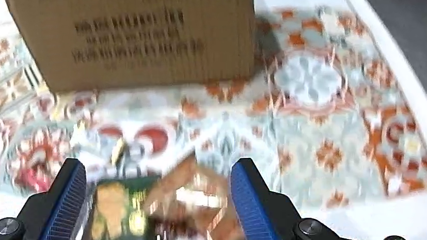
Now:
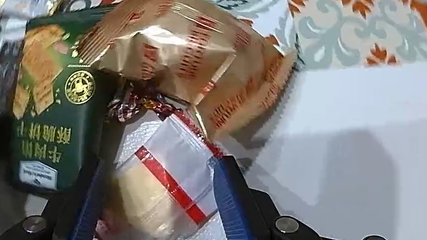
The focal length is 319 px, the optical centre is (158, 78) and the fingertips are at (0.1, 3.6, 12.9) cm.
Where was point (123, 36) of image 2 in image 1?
[164, 196]
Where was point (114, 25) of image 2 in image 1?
[159, 188]
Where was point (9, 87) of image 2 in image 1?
[88, 218]
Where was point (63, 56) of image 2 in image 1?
[127, 205]
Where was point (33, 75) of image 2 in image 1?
[106, 214]
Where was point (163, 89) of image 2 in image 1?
[188, 225]
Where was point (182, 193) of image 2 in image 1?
out of view
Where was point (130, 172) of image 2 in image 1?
out of view
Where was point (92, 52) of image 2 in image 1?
[145, 205]
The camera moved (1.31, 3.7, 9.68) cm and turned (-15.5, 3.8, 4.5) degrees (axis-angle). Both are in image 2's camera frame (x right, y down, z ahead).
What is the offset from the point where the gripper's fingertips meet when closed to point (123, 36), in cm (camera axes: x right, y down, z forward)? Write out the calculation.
Same point in image 1: (164, 196)
Lens distortion: too large to triangulate
Estimated depth ~ 12.5 cm
Right of the camera = (x - centre x) * depth / focal length = (123 - 158) * 12.5 / 319 = -1.4 cm
Down from the camera = (y - centre y) * depth / focal length = (36 - 78) * 12.5 / 319 = -1.6 cm
From the fingertips = (right, down, depth) - fingertips = (-1.4, -1.6, 12.5) - (0.1, 3.6, 12.9) = (-1.5, -5.2, -0.4) cm
If I closed now, would that point be between the fingertips? no
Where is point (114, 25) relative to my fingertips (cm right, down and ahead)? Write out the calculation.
Same point in image 1: (159, 188)
Lens distortion: too large to triangulate
Estimated depth ~ 13.1 cm
Right of the camera = (x - centre x) * depth / focal length = (114 - 158) * 13.1 / 319 = -1.8 cm
Down from the camera = (y - centre y) * depth / focal length = (25 - 78) * 13.1 / 319 = -2.2 cm
From the fingertips = (right, down, depth) - fingertips = (-1.8, -2.2, 13.1) - (0.1, 3.6, 12.9) = (-1.9, -5.8, 0.2) cm
If I closed now, would that point be between the fingertips? no
